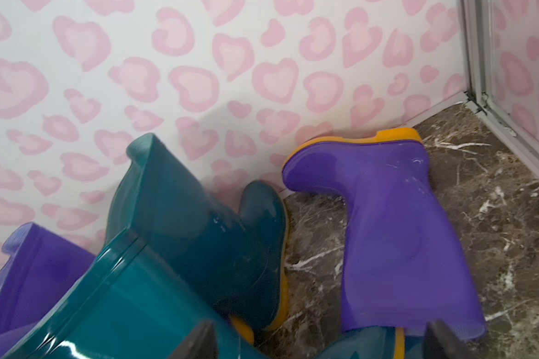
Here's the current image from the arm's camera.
What advance is still needed to bring the fingertips level with the tilted dark teal boot located at [118, 337]? Use cm. No need to be exact.
Answer: roughly 9 centimetres
Quick one: lateral offset from the jaws to the tilted dark teal boot located at [118, 337]? Use cm. No need to be exact.
Answer: 15 centimetres left
How far is the tilted dark teal boot located at [118, 337] from the tool's pointing line, up or down, in the wrist camera image? Use cm. No need to be exact.
Answer: 13 centimetres down
